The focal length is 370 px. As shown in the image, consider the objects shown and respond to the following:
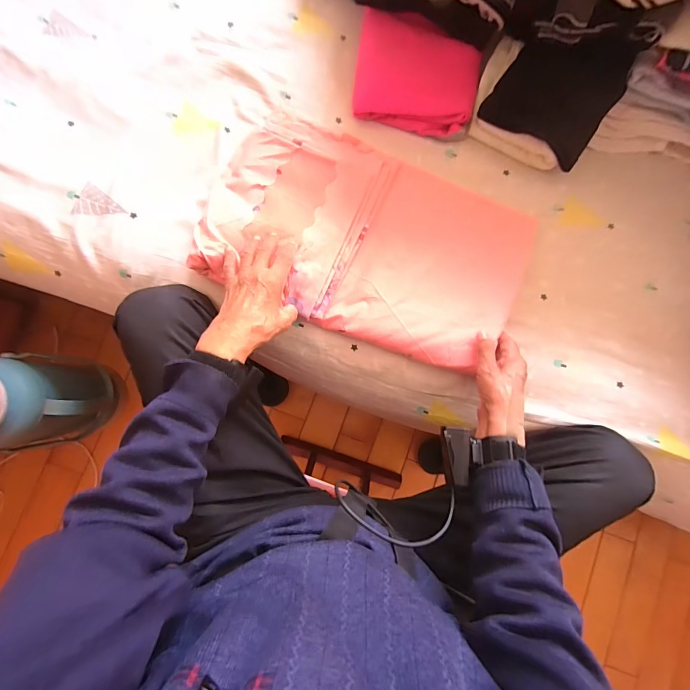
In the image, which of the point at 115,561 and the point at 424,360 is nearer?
the point at 115,561

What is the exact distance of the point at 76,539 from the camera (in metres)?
0.276

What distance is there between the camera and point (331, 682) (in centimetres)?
22.1

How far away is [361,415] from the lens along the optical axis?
0.928 m

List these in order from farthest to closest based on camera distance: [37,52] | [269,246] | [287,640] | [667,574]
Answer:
[667,574], [37,52], [269,246], [287,640]

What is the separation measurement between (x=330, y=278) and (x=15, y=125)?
526 mm

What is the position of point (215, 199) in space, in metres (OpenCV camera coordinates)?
(-0.184, -0.207, 0.524)

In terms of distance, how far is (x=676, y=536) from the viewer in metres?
0.951

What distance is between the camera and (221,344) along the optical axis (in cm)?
40.8

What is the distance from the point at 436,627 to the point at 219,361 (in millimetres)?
303

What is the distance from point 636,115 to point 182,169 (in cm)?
72.8

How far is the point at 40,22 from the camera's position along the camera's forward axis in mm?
572

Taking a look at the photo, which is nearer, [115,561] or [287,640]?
[287,640]

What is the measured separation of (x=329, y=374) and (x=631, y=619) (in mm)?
1074

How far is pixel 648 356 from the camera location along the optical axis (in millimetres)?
584

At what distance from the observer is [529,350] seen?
0.576 m

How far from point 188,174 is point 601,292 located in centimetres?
67.7

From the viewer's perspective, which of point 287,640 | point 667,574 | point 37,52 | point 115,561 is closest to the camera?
point 287,640

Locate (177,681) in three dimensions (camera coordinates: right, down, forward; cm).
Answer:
(-9.4, 18.9, 20.8)

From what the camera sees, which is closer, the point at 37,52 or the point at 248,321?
the point at 248,321

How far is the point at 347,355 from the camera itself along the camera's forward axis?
559mm

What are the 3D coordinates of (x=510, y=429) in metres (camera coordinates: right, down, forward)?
(0.195, 0.100, 0.437)

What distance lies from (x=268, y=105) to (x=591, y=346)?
0.641 meters
